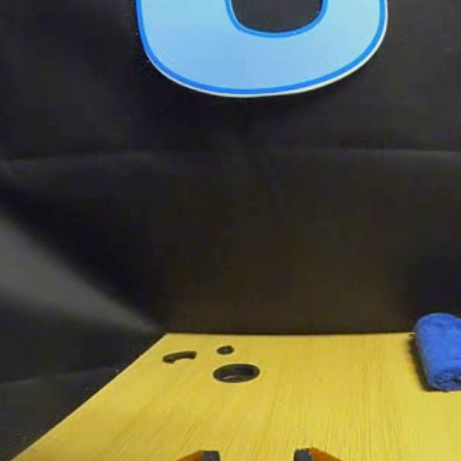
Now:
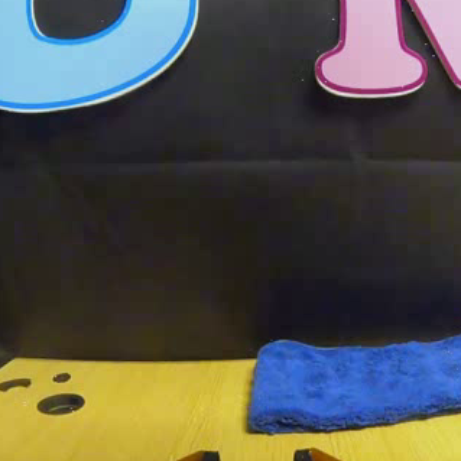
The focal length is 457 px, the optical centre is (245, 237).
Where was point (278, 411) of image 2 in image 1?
[454, 369]
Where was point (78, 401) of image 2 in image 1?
[252, 369]
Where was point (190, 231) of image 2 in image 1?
[373, 212]
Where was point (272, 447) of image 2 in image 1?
[447, 404]
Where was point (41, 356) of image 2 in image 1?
[193, 331]
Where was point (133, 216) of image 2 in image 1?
[323, 196]
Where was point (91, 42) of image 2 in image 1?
[292, 36]
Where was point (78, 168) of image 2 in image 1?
[274, 150]
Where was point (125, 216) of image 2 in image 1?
[314, 196]
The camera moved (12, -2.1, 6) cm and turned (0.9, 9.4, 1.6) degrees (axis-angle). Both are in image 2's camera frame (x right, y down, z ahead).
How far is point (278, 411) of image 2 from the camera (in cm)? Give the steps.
Match in image 1: (454, 369)
Lens distortion: too large to triangulate
Depth ≈ 39.2 cm
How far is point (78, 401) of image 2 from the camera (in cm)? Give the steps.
Match in image 1: (252, 369)
Lens distortion: too large to triangulate
Depth ≈ 47.5 cm
